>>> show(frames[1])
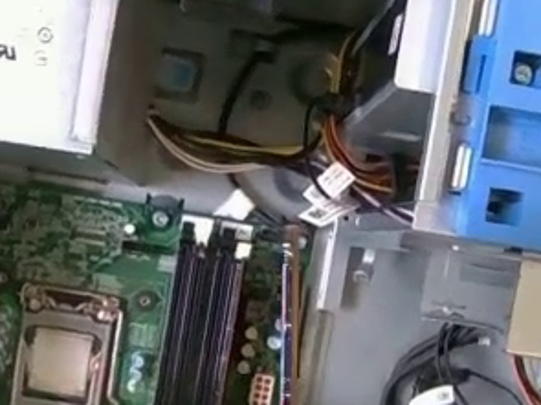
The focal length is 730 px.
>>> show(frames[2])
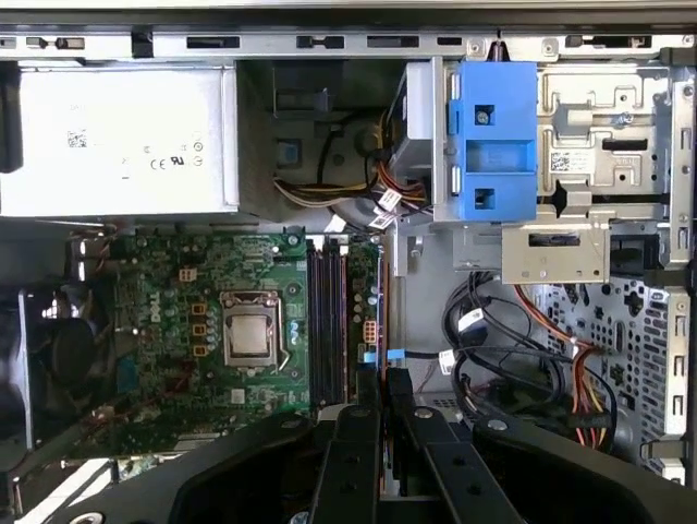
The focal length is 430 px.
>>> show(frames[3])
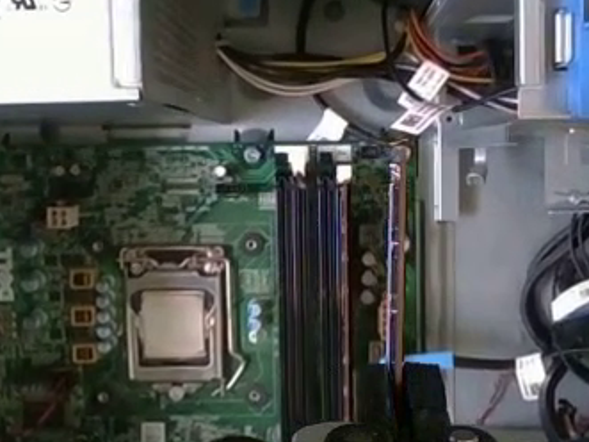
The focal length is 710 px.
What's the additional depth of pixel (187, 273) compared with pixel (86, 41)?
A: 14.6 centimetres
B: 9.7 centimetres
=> A
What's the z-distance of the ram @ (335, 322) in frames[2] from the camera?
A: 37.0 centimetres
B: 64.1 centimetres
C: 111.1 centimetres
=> A
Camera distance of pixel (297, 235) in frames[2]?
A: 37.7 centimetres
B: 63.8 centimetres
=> A
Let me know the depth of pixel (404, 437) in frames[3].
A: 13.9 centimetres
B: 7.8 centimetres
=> A
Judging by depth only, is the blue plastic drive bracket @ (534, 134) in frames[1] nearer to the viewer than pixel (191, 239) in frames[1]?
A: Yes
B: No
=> A
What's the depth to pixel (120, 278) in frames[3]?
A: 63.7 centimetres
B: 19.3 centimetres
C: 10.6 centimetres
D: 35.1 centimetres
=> D
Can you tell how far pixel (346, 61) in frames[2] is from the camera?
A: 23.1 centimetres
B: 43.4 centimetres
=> A
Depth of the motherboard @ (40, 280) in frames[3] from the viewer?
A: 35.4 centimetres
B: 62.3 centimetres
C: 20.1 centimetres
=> A
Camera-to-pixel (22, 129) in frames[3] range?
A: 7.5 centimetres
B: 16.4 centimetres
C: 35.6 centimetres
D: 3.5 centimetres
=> C
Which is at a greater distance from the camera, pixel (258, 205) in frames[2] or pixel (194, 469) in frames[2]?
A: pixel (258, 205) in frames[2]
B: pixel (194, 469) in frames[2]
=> A
